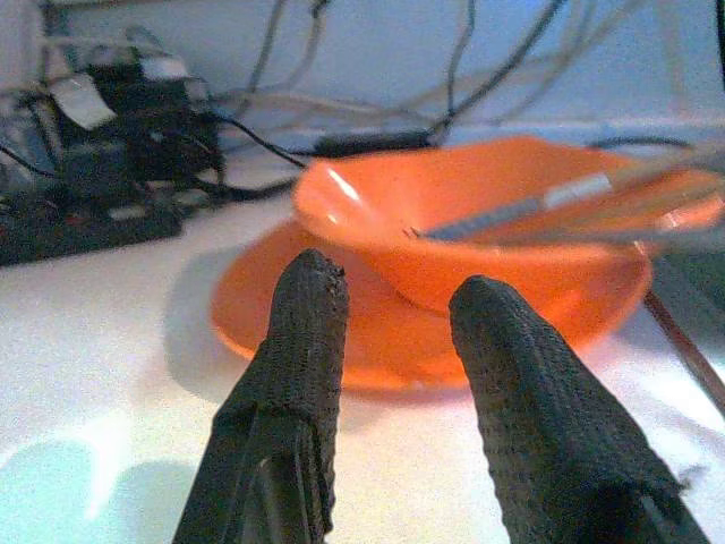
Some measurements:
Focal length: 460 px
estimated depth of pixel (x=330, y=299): 8.6 cm
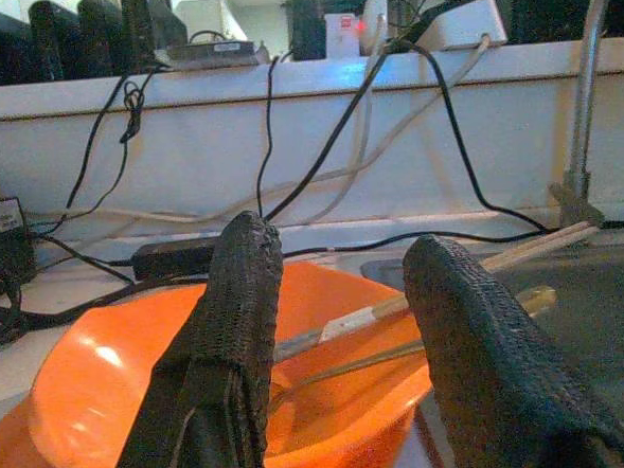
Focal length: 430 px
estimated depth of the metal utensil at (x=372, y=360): 21.1 cm
